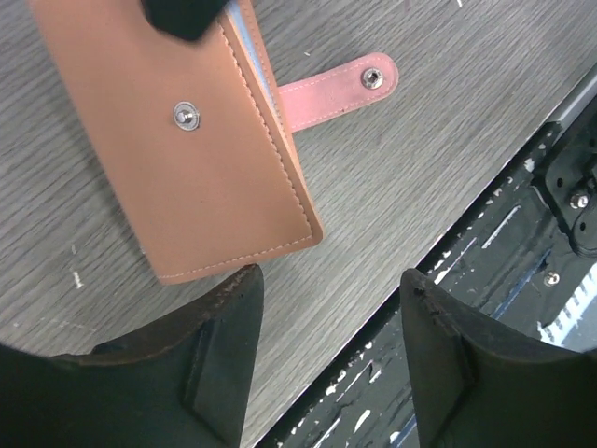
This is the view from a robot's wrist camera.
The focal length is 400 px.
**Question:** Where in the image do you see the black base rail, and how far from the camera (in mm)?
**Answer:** (501, 215), 254mm

